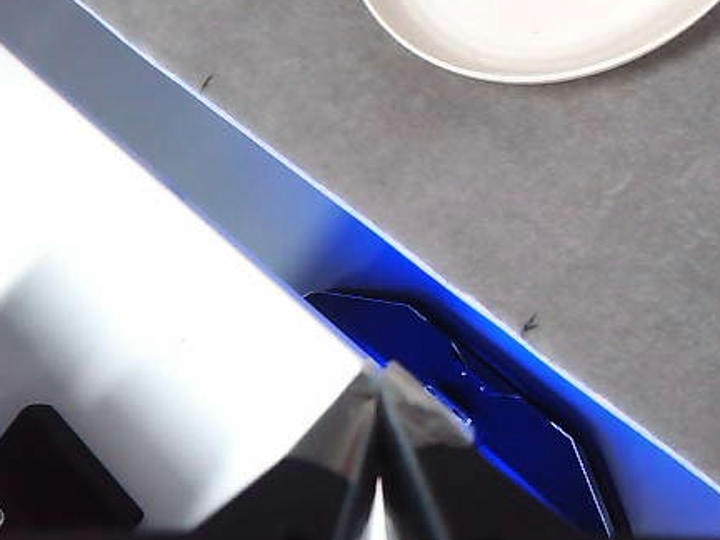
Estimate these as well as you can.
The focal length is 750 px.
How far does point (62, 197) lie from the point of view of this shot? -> About 425 millimetres
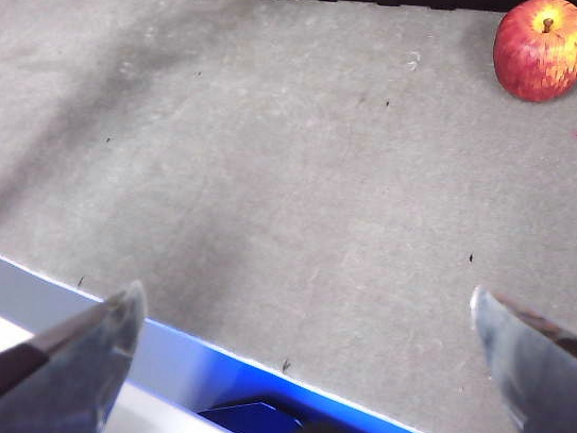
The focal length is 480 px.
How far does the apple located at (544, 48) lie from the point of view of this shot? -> About 338 millimetres
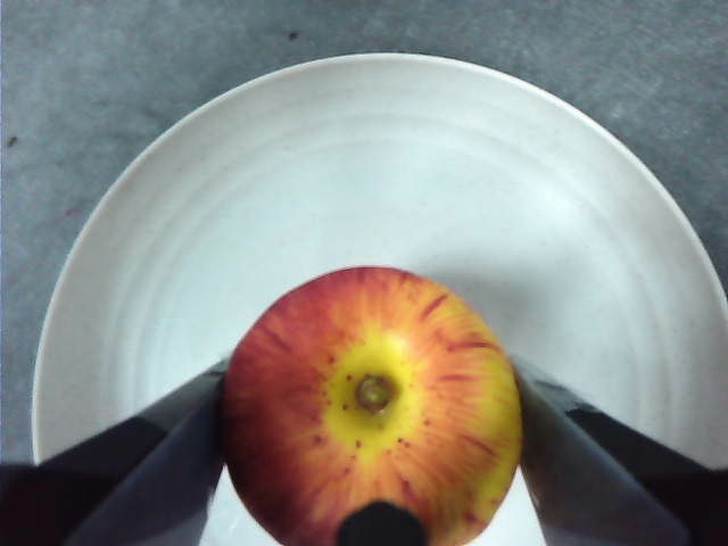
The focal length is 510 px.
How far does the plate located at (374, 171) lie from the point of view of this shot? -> About 181 millimetres
